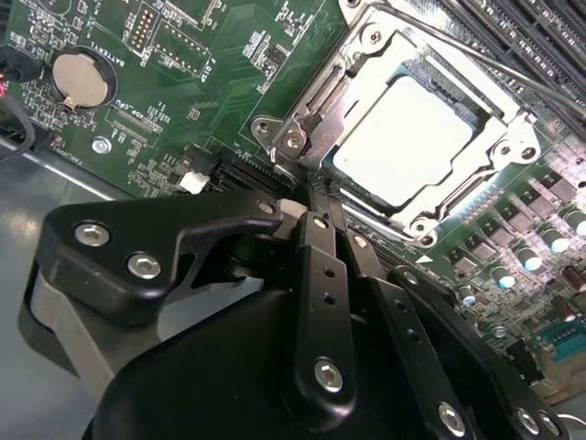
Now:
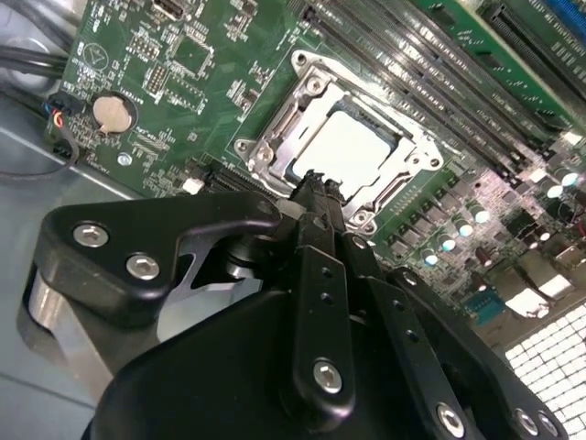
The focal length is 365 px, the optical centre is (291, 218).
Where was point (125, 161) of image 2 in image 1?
[103, 148]
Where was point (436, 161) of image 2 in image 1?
[530, 151]
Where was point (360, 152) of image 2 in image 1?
[429, 137]
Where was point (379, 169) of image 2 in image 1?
[452, 161]
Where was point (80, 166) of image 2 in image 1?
[41, 154]
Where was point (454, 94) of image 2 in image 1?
[574, 52]
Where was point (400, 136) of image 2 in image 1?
[488, 114]
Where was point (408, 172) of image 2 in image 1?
[492, 166]
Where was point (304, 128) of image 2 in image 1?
[352, 102]
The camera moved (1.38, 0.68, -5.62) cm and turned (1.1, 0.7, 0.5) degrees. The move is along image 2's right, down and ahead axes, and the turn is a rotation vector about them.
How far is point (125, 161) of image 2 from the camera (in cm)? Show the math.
Same point in image 1: (103, 148)
Lens distortion: small
Corrected for the turn = (103, 148) rotated by (-1.1, -0.7, -0.5) degrees = (97, 156)
Shift in x = 97 - 125 = -28 px
Pixels from centre = 97 - 291 = -194 px
Depth = (focal length * move right - pixels from centre * move ahead) / shift = (365 * 1.38 - (-194) * (-5.62)) / (-28) = (503.7 - 1090.28) / (-28) = -586.58 / (-28) = 20.9 cm
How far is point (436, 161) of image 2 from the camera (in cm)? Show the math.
Same point in image 1: (530, 151)
Lens distortion: small
Corrected for the turn = (530, 151) rotated by (-1.1, -0.7, -0.5) degrees = (522, 157)
Shift in x = 522 - 436 = 86 px
Pixels from centre = 522 - 291 = 231 px
Depth = (focal length * move right - pixels from centre * move ahead) / shift = (365 * 1.38 - 231 * (-5.62)) / 86 = (503.7 - (-1298.22)) / 86 = 1801.92 / 86 = 21.0 cm
